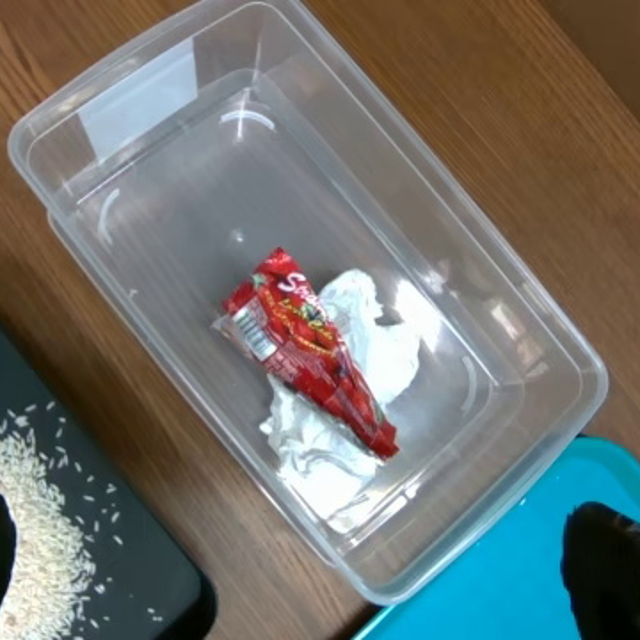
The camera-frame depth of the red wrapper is 335 mm.
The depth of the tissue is 375 mm.
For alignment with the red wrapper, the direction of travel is right.
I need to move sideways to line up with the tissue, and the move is 50 mm right.
